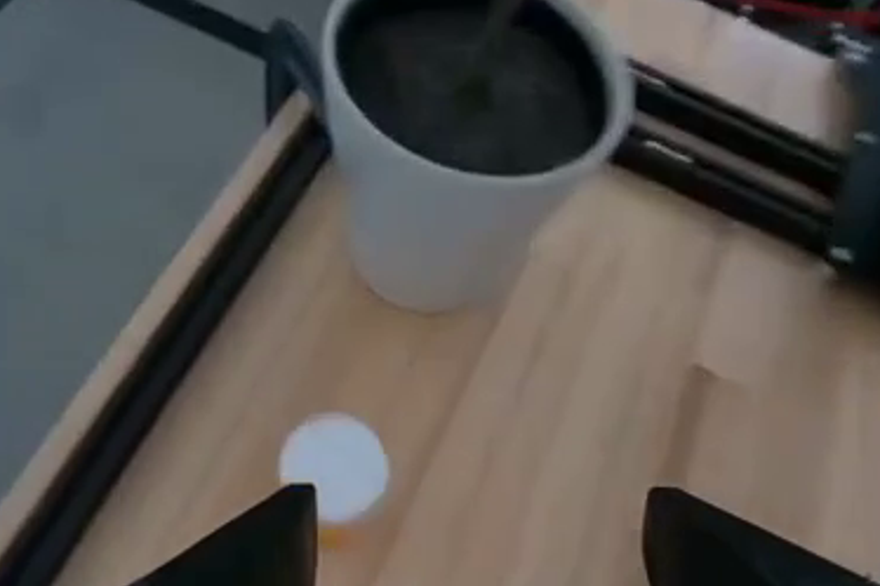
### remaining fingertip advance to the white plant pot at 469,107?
10.2 inches

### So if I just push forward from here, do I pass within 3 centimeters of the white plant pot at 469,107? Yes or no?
no

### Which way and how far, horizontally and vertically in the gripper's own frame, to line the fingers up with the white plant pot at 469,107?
right: 0.3 inches, up: 2.4 inches

